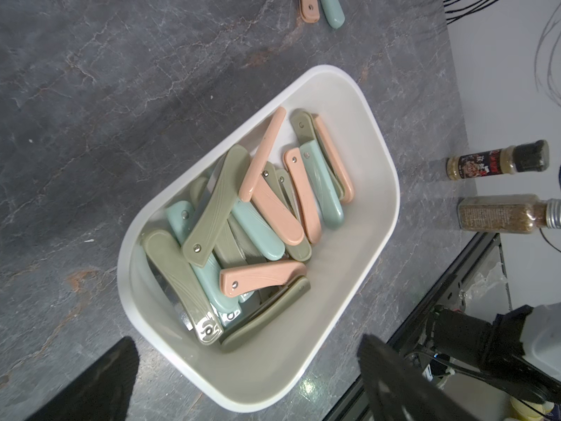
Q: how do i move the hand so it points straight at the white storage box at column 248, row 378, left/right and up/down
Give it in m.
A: right: 0.001m and down: 0.098m
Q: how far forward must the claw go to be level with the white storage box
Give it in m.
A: 0.045m
